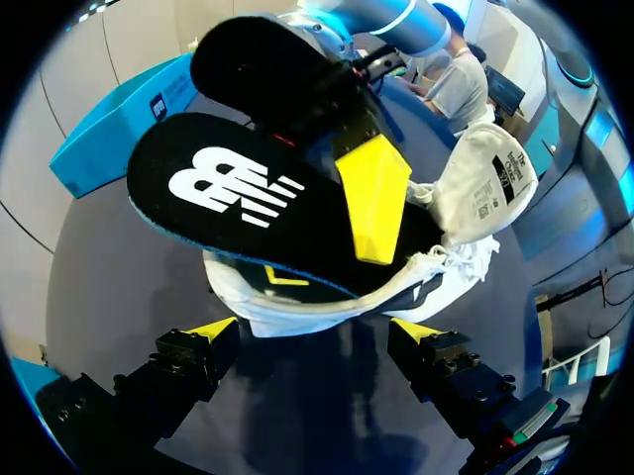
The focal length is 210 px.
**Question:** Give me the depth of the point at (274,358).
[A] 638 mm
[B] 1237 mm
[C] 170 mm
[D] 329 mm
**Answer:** C

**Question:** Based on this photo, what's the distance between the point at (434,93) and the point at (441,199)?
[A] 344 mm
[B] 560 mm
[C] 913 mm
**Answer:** C

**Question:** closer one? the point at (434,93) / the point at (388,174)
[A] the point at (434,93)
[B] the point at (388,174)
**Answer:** B

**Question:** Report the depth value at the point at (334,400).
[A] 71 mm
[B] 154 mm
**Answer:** B

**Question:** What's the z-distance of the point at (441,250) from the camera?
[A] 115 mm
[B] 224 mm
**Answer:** A

